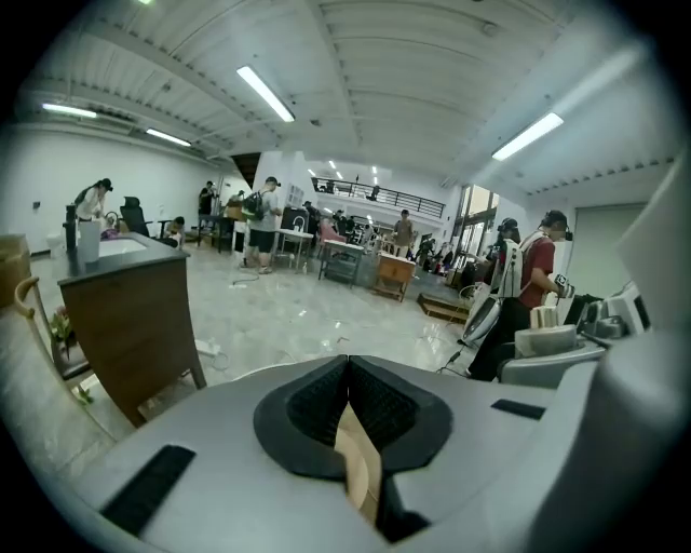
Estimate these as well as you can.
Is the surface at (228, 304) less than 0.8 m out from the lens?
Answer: no
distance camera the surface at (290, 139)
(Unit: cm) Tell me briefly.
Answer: In camera coordinates, the surface at (290, 139) has a depth of 291.7 cm.
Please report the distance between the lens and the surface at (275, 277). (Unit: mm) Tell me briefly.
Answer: From the viewpoint of this photo, the surface at (275, 277) is 2676 mm away.
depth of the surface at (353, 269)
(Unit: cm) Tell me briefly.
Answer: Looking through the camera, the surface at (353, 269) is about 325.1 cm away.
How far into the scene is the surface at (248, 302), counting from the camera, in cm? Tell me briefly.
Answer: The range from the camera to the surface at (248, 302) is 166.6 cm.
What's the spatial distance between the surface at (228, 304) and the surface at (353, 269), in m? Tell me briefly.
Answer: As the crow flies, the surface at (228, 304) to the surface at (353, 269) is 2.274 m.
